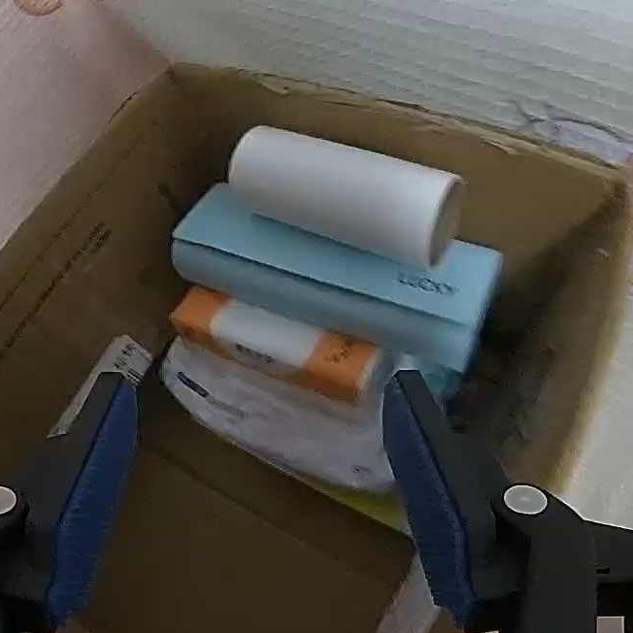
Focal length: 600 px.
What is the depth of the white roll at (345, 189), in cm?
26.7
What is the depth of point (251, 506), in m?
0.349
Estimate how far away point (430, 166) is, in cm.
27.2
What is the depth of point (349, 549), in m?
0.321
